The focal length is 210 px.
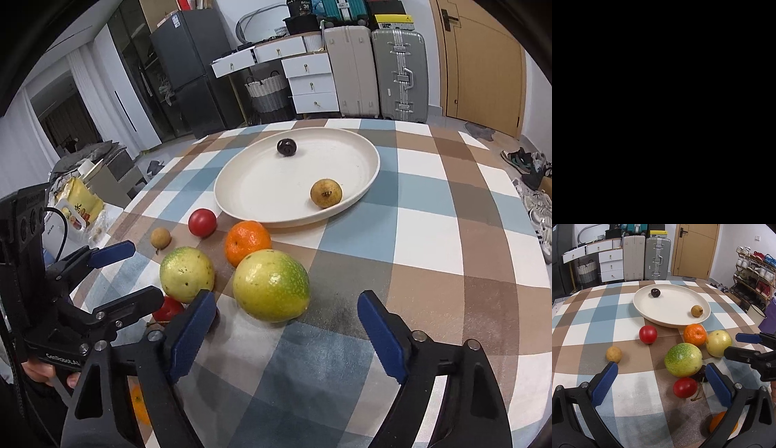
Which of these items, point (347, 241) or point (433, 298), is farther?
point (347, 241)

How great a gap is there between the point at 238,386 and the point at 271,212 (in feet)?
0.545

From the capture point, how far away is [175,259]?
0.146 m

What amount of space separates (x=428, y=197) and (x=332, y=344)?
6.79 inches

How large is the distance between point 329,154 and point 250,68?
2.076 meters

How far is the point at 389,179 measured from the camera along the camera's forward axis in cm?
21.4

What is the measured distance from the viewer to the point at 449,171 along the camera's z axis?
0.652 feet

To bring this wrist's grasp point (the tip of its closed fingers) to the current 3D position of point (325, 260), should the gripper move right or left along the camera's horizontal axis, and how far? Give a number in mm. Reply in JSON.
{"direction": "right", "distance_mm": 31}

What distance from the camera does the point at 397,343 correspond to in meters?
0.066

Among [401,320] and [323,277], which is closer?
[401,320]

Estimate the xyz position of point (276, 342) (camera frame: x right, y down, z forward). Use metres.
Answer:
(-0.007, 0.073, 0.137)

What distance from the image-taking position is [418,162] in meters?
0.221

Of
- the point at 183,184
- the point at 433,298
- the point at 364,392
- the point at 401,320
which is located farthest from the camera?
the point at 183,184

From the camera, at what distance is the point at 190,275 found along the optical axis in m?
0.144

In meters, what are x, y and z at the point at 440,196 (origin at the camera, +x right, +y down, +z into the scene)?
(0.164, -0.045, 0.179)

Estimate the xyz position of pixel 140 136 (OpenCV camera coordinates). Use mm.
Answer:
(-2190, -1543, 2360)

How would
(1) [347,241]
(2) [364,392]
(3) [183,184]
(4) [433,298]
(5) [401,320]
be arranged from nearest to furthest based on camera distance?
(5) [401,320] < (2) [364,392] < (4) [433,298] < (1) [347,241] < (3) [183,184]

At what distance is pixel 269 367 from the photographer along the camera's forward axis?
0.125 metres

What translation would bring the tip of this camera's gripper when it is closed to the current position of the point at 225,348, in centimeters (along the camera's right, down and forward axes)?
(-4.7, 4.7, 1.1)

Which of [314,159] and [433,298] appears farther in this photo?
[314,159]

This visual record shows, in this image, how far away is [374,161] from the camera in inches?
8.13

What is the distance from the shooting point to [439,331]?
0.107 meters

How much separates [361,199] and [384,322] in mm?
150

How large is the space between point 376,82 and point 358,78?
0.123 metres

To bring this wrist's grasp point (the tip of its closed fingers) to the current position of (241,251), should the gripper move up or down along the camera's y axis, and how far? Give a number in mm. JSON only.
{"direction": "up", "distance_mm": 27}

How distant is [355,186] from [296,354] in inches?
6.75

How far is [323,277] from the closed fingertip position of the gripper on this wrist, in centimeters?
4.3
